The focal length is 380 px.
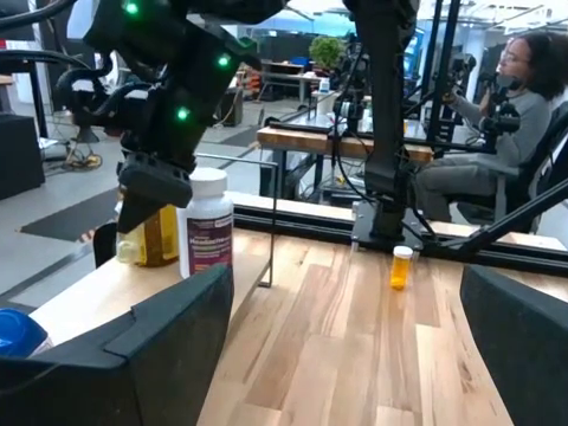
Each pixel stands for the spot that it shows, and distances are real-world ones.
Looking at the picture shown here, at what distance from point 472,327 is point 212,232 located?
0.369 meters

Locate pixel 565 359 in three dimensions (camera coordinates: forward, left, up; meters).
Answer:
(0.064, -0.051, -0.027)

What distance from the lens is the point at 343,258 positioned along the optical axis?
63.6 centimetres

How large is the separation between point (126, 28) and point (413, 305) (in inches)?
17.90

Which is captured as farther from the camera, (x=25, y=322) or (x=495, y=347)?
(x=25, y=322)

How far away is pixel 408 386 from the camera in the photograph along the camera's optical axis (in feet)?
1.261

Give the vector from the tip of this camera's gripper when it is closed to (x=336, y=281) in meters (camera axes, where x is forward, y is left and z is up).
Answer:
(0.461, -0.059, -0.082)

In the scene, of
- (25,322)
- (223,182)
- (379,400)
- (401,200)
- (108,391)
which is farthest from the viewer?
(401,200)

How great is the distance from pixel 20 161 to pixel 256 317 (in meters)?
3.071

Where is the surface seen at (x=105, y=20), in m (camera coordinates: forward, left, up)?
(0.287, 0.127, 0.138)

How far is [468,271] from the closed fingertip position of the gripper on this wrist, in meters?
0.031

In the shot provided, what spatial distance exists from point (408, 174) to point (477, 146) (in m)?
1.303

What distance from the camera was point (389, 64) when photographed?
0.470 meters

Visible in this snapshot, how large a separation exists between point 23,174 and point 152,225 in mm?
2990

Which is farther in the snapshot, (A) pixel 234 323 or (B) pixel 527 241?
(B) pixel 527 241

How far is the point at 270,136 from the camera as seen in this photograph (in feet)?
5.210

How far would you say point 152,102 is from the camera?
0.331 m

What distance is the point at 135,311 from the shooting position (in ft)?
0.249

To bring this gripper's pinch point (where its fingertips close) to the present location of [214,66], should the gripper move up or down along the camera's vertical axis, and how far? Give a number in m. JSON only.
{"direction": "up", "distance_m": 0.139}

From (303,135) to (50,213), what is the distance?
1942 mm

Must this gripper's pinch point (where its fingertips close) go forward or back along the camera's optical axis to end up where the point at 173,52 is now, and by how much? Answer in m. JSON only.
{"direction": "forward", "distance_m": 0.206}

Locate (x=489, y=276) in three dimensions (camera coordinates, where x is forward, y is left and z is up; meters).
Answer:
(0.090, -0.051, -0.016)

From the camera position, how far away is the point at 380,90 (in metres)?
0.503

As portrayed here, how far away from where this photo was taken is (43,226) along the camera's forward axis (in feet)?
8.101

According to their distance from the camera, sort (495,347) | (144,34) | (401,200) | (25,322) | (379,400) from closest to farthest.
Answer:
(495,347), (25,322), (144,34), (379,400), (401,200)

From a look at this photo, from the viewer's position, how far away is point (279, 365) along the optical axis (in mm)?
411

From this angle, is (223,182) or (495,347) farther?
(223,182)
